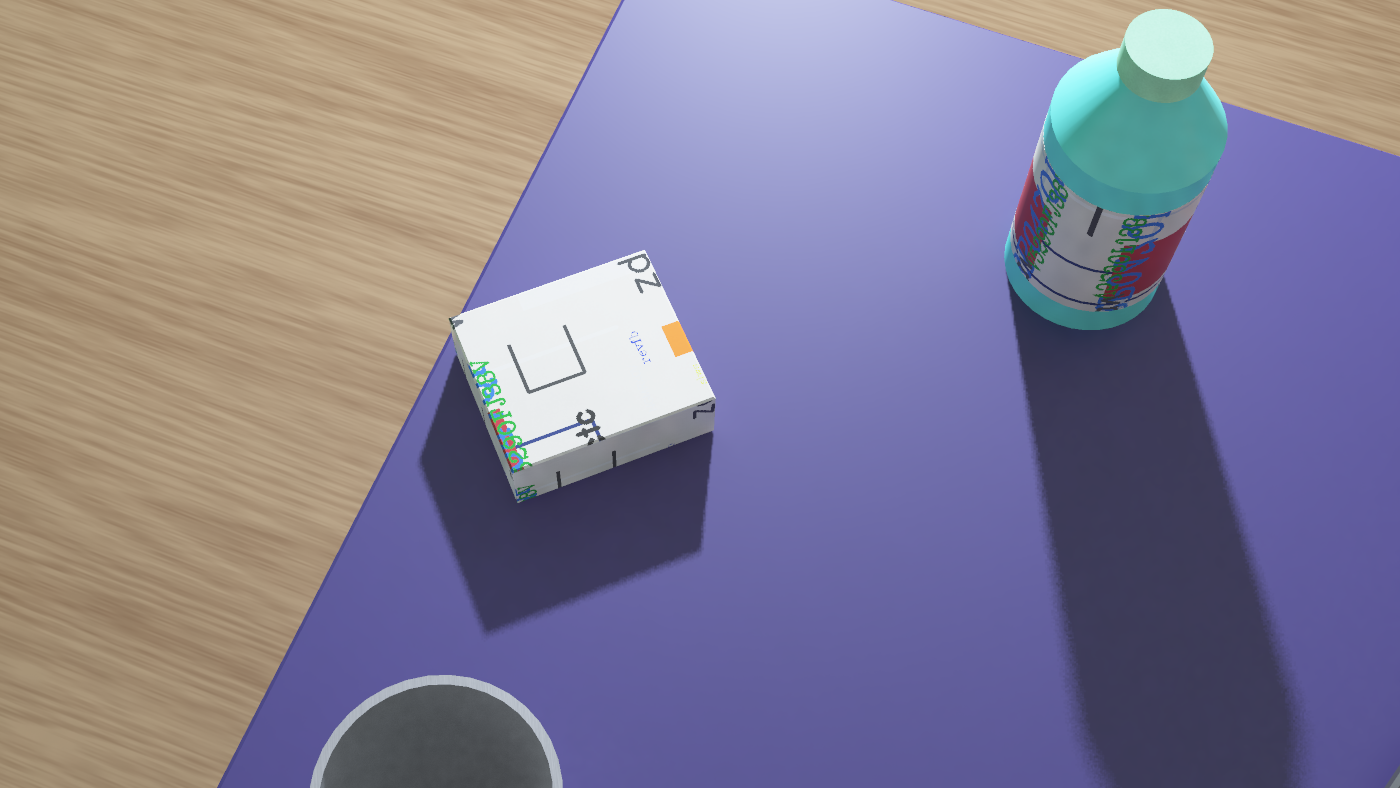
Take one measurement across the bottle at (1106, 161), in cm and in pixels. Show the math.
Real span ~ 6.2 cm
Edge pixels: (1042, 131), (1197, 205)
Apparent span = sqrt((1197 - 1042)**2 + (205 - 131)**2) = 172 px
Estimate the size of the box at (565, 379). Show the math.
Real span ~ 8.3 cm
Edge pixels: (480, 411), (685, 335)
Apparent span = sqrt((685 - 480)**2 + (411 - 335)**2) = 219 px
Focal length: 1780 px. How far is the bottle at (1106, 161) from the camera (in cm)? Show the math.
Depth = focal length * real span / apparent span = 1780 * 6.2 / 172 = 64.2 cm
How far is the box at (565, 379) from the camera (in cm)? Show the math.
Depth = focal length * real span / apparent span = 1780 * 8.3 / 219 = 67.5 cm
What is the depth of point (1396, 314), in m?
0.722
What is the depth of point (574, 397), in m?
0.666
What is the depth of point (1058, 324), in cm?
71.7
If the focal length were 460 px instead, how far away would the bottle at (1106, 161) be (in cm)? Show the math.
Depth = focal length * real span / apparent span = 460 * 6.2 / 172 = 16.6 cm
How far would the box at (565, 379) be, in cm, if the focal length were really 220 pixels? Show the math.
Depth = focal length * real span / apparent span = 220 * 8.3 / 219 = 8.3 cm
